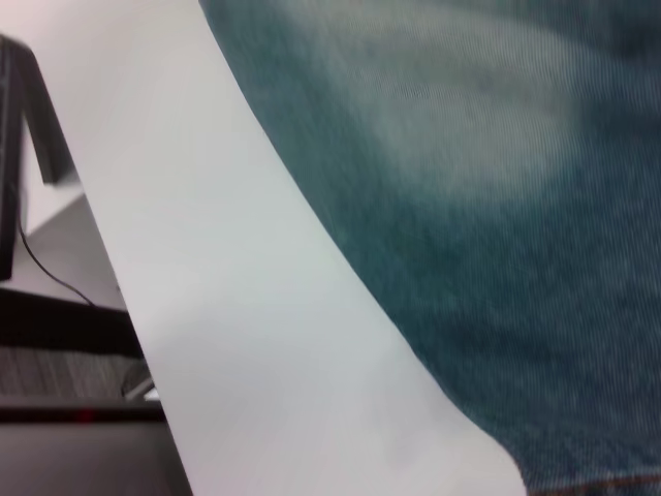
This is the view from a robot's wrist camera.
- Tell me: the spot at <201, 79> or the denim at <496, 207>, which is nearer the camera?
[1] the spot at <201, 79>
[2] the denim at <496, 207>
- [2] the denim at <496, 207>
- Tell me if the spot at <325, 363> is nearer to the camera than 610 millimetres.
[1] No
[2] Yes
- [2] Yes
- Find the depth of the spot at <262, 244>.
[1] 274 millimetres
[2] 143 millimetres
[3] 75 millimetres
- [1] 274 millimetres
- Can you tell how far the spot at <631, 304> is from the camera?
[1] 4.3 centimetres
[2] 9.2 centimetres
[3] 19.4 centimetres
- [3] 19.4 centimetres
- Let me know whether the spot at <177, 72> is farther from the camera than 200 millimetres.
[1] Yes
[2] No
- [1] Yes
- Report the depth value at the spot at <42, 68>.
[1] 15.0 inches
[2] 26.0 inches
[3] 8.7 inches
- [1] 15.0 inches
